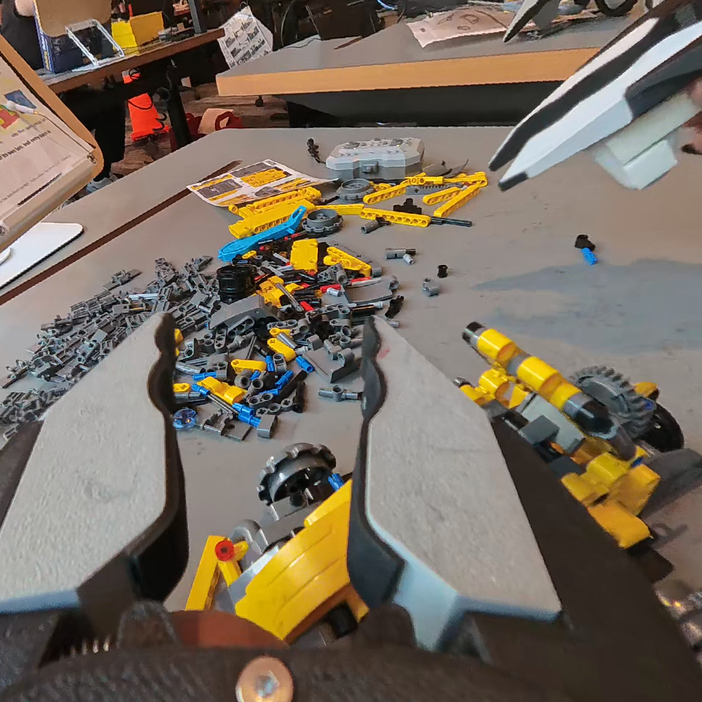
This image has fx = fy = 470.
Now find how far the blue pin at pixel column 584, row 248 is from the surface at column 554, row 312. Use cm. Number only.
8.7
Which sits in front relative to the camera, the blue pin at pixel column 584, row 248 or the surface at column 483, row 515?
surface at column 483, row 515
So how far away from us is the surface at column 42, row 472 in this picture? Use cm. Number only.
7.1
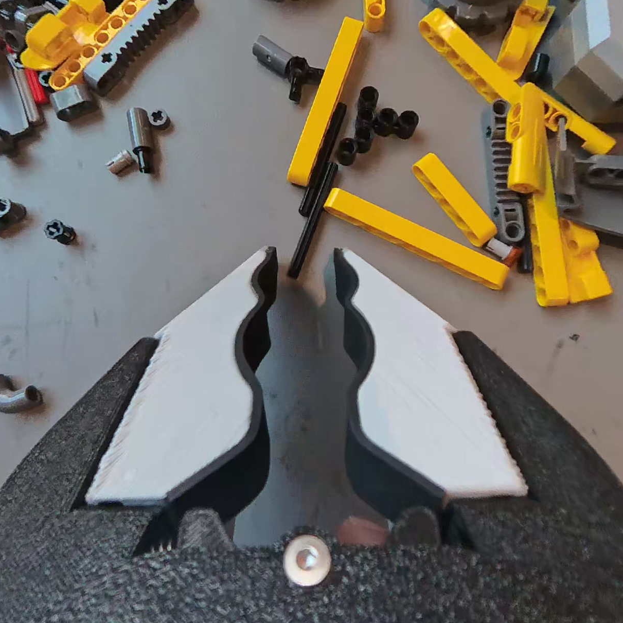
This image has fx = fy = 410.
Now find how far the long yellow beam at pixel column 415, row 237 is from the thin black rod at pixel column 313, row 218. Use cm. Number only.
3.8
So how far away from us is the thin black rod at pixel column 313, row 218 in this picture? Use cm. Number only.
15.4
